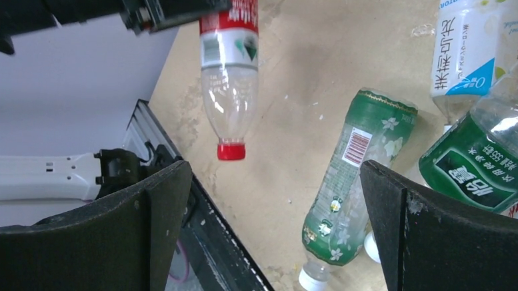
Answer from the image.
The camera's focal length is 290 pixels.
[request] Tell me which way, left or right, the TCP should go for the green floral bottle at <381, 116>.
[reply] right
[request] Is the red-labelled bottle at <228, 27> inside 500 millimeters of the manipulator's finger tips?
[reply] yep
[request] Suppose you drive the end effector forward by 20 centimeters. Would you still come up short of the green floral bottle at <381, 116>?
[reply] nope
